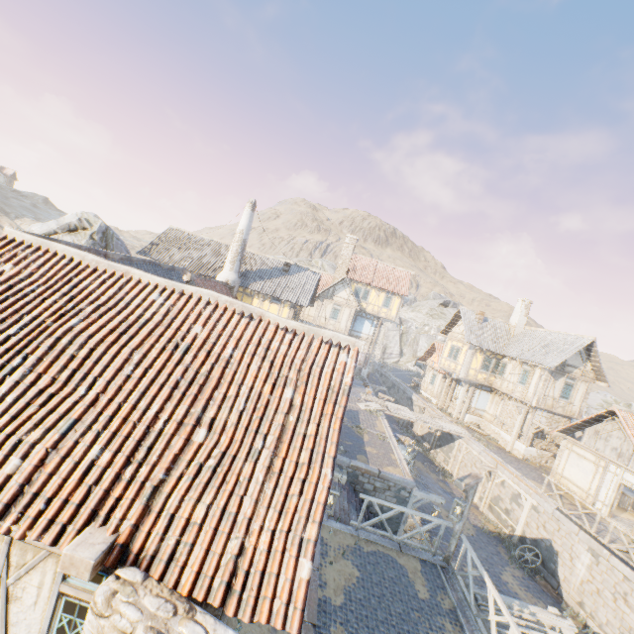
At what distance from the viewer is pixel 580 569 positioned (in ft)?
48.1

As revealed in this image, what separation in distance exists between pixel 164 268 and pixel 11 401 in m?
9.08

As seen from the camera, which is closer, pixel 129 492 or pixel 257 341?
pixel 129 492

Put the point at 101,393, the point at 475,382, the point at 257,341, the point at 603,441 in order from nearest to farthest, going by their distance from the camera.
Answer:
1. the point at 101,393
2. the point at 257,341
3. the point at 603,441
4. the point at 475,382

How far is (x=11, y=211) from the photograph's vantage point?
2331 inches

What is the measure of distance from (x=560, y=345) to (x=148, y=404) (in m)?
28.3

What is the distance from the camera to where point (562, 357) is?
74.1 feet

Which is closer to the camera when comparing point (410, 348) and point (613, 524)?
point (613, 524)

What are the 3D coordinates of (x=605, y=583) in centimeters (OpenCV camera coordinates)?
(1239, 1146, 1360)

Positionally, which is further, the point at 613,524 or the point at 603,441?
the point at 603,441

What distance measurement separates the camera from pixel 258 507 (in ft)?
14.1

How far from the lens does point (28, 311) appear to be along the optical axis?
18.2 ft

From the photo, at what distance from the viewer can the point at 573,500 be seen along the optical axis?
60.4 ft

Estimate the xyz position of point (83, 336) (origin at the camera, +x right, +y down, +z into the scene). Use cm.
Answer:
(-400, 33, 543)

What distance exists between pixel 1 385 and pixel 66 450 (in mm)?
1564

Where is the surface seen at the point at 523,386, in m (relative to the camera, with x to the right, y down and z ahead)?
(15.96, 5.40, 24.50)

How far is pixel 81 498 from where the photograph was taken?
3.96 meters

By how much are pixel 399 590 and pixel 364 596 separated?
117cm

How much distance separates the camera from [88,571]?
135 inches

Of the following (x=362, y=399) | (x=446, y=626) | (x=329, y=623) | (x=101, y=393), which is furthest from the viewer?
(x=362, y=399)

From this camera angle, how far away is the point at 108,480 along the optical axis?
13.5ft

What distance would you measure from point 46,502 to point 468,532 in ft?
68.2

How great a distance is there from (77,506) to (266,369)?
3038 mm
